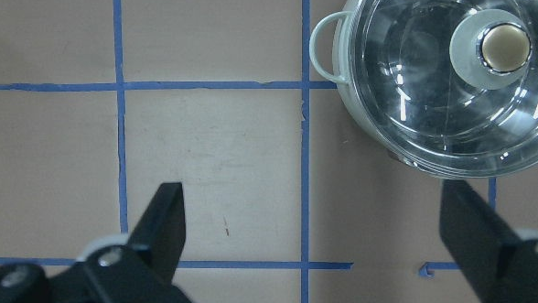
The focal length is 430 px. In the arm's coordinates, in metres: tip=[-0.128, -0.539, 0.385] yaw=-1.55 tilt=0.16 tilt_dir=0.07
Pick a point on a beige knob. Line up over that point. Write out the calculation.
Beige knob: pixel (506, 42)
Where the gripper would land: (300, 105)
Gap right in the image ≈ 0.160 m
Gap up in the image ≈ 0.065 m
Image right, in the arm's axes = (cos(yaw), sin(yaw)) = (cos(-1.55), sin(-1.55)) = (0.021, -1.000)
Image up, in the arm's axes = (-sin(yaw), cos(yaw)) = (1.000, 0.021)
Move = gap right * image right + gap up * image up = 0.160 * (0.021, -1.000) + 0.065 * (1.000, 0.021) = (0.068, -0.159) m
Target = tip + move = (-0.128, -0.539) + (0.068, -0.159) = (-0.060, -0.698) m
Length of the move = sqrt(0.068^2 + (-0.159)^2) = 0.173 m
Lined up before moving (within 0.02 m)? 0.173 >= 0.02, so no
